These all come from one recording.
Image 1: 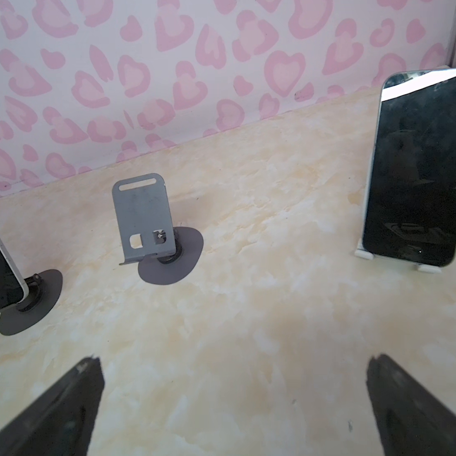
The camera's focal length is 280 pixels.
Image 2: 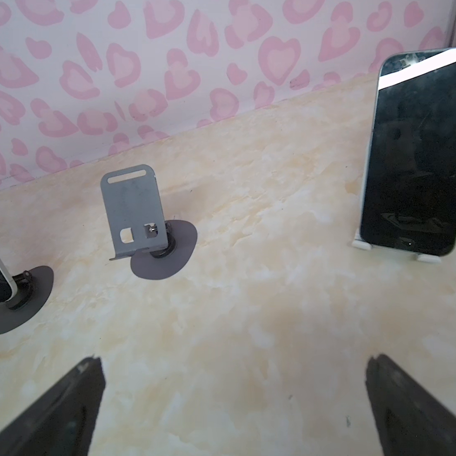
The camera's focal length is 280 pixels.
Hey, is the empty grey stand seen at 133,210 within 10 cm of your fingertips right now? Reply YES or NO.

NO

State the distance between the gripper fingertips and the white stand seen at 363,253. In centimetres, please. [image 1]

21.0 cm

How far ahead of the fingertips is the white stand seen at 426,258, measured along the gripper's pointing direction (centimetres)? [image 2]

12.8 cm

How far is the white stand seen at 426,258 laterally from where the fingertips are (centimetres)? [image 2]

16.5 cm right

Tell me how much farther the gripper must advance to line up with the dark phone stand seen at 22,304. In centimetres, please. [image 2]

19.7 cm

